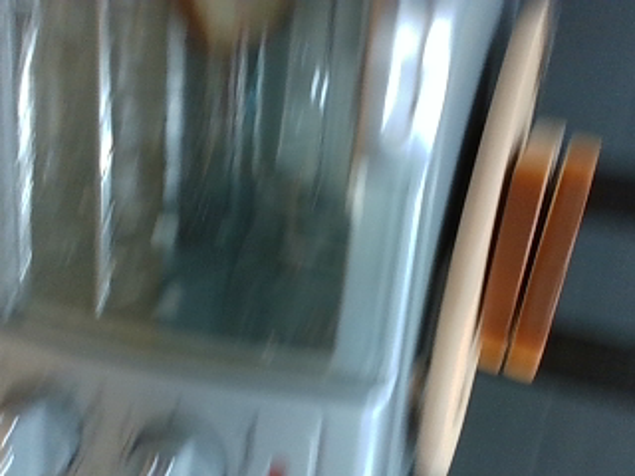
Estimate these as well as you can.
Say the depth of the spot at column 181, row 357. Use cm. Just the number. -> 22.9
At what distance from the camera does the spot at column 44, row 209 appear (cm)? Just the number. -> 25.1
Along the viewing direction, how far away is the spot at column 183, row 316 (cm)? Just the number. -> 24.9
What is the depth value of the spot at column 558, row 187 (cm)? Just the number. -> 24.4
Which has the lower depth value, the spot at column 411, row 151 or the spot at column 237, row 415? -> spot at column 411, row 151
Can you tell how far the spot at column 135, row 361 is from the camera (cm)? Just the number. -> 23.0
How far from the spot at column 558, row 187 is the spot at column 44, row 209 (cm)? Just the number. -> 20.9
Estimate the distance that separates the spot at column 411, row 151 and the spot at column 183, row 316. Use cm. Just the number. -> 13.5
